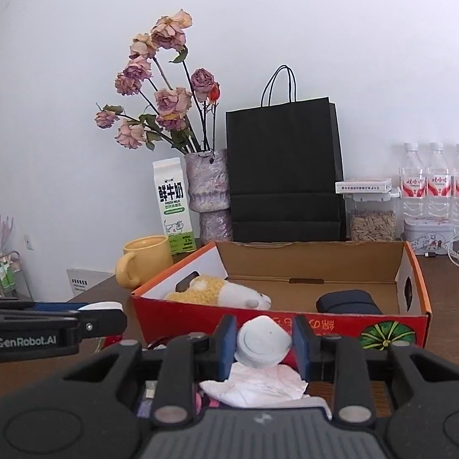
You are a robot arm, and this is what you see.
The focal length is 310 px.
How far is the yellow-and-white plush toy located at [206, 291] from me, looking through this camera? 39.5 centimetres
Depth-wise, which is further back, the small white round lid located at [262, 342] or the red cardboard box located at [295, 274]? The red cardboard box
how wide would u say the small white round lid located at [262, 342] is 2.1 centimetres
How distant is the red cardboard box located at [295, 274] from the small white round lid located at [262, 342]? 40.3 centimetres
